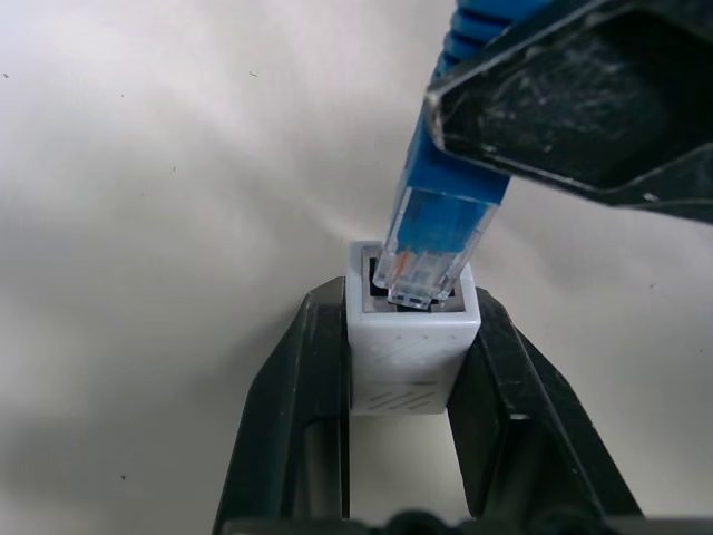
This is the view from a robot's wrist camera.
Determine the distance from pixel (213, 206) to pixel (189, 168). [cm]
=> 1.2 centimeters.
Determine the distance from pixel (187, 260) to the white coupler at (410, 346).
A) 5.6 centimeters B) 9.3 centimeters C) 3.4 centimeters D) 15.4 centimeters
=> A
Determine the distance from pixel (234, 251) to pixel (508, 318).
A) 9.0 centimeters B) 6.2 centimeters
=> B
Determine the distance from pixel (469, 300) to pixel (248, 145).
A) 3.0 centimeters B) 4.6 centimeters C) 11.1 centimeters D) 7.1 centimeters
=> D
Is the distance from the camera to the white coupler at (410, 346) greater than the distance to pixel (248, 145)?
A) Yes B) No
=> B
